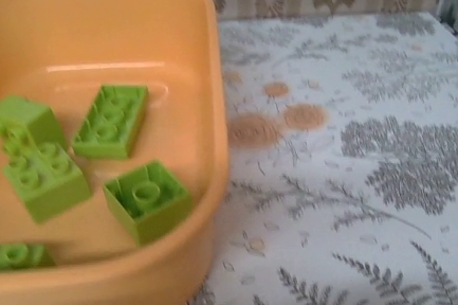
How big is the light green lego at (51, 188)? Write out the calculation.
Actual size ≈ 3.8 cm
Edge pixels: (31, 150), (64, 211)
Size in pixels = sqrt((64 - 31)^2 + (211 - 150)^2) = 69 px
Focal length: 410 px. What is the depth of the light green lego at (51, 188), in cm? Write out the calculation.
Depth = focal length * actual size / size in pixels = 410 * 3.8 / 69 = 22.6 cm
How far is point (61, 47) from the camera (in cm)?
29.7
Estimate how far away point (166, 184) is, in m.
0.210
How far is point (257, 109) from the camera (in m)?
0.295
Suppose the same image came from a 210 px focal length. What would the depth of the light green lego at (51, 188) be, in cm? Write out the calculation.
Depth = focal length * actual size / size in pixels = 210 * 3.8 / 69 = 11.6 cm
